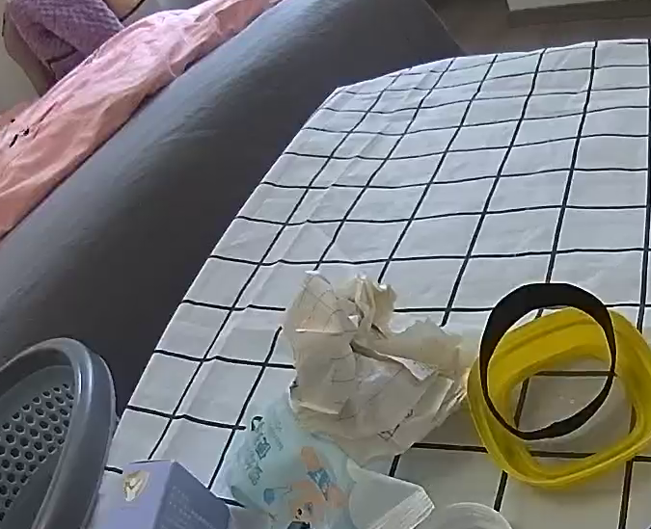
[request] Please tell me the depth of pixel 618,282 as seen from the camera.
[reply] Maybe 0.245 m.
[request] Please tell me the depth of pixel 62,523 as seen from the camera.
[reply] Maybe 0.268 m.
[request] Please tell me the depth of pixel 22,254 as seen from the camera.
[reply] Maybe 0.596 m.
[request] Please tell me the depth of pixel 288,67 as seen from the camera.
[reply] Maybe 0.847 m.
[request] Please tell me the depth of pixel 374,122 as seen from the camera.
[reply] Maybe 0.485 m.
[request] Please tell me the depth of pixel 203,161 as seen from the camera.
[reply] Maybe 0.722 m.
